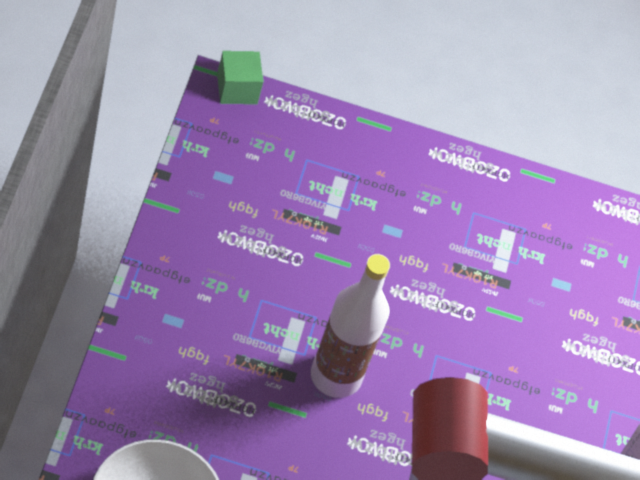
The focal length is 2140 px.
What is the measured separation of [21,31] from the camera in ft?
13.791

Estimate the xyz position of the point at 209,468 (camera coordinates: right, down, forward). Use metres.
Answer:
(-0.150, 0.311, 2.913)

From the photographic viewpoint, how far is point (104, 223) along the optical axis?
13.106 feet

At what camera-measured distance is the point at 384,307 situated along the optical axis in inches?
114.91

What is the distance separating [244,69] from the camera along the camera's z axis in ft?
10.788

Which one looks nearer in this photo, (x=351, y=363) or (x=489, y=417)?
(x=489, y=417)

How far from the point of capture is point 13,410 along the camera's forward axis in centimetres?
370.1

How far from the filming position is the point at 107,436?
9.743ft

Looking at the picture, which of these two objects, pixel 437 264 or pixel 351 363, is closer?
pixel 351 363

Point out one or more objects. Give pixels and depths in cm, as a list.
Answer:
- bottle (352, 332): 292.1 cm

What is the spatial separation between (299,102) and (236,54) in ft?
0.422

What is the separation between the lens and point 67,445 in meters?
2.951

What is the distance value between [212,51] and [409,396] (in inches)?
53.52

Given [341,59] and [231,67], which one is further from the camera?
[341,59]

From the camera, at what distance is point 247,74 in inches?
129.29

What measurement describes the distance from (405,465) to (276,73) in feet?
4.620

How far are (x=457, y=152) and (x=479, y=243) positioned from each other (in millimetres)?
169

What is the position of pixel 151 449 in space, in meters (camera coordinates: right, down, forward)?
(-0.231, 0.287, 2.929)
